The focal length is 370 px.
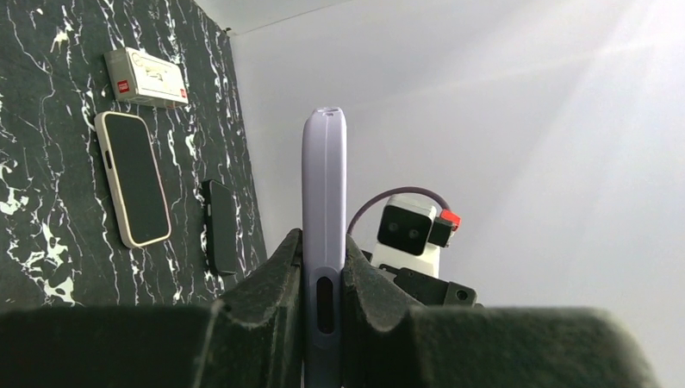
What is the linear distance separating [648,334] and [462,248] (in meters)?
0.36

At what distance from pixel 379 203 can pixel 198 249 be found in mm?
396

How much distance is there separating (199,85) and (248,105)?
209 mm

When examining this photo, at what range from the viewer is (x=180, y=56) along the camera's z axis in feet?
1.93

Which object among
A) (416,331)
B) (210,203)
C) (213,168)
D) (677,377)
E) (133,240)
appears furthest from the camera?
(677,377)

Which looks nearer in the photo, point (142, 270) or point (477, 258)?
point (142, 270)

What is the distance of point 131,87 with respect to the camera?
41.5 centimetres

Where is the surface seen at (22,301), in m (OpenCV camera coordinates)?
(-0.246, 0.083, 0.273)

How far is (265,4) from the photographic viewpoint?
0.78 metres

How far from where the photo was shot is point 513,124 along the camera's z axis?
2.467 ft

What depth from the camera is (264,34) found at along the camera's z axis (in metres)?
0.85

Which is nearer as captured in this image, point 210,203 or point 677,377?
point 210,203

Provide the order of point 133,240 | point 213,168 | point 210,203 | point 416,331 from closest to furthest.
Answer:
1. point 416,331
2. point 133,240
3. point 210,203
4. point 213,168

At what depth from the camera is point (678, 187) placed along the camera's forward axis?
69.6 cm

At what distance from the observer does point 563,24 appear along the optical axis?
0.74 metres

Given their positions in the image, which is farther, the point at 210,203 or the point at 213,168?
the point at 213,168

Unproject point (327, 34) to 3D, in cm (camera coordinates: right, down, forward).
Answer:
(-3.3, -35.6, 82.8)

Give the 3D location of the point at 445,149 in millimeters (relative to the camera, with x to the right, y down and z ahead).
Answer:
(212, -91, 774)

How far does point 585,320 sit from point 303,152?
7.9cm

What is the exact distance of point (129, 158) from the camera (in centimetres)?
40.8

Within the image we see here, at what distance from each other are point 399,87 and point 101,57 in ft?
1.82

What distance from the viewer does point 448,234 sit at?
1.006ft

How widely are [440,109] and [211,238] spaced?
51.8cm
